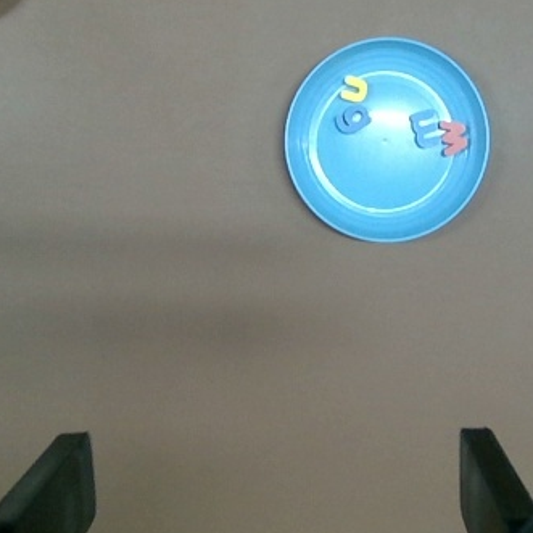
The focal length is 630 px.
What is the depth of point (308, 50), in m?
0.622
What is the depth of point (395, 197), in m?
0.628
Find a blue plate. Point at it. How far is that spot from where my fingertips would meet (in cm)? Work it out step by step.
Where the fingertips would meet: at (277, 438), depth ≈ 16.4 cm
Blue plate: at (388, 132), depth ≈ 62.3 cm
Ahead = object depth - fingertip depth = 62.3 - 16.4 = 45.9 cm
Right of the fingertips ≈ 8.1 cm
Down from the fingertips ≈ -13.8 cm
Total distance = √(ahead² + right² + down²) = √(45.9² + 8.1² + (-13.8)²) = 48.6 cm
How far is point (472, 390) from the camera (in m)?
0.647
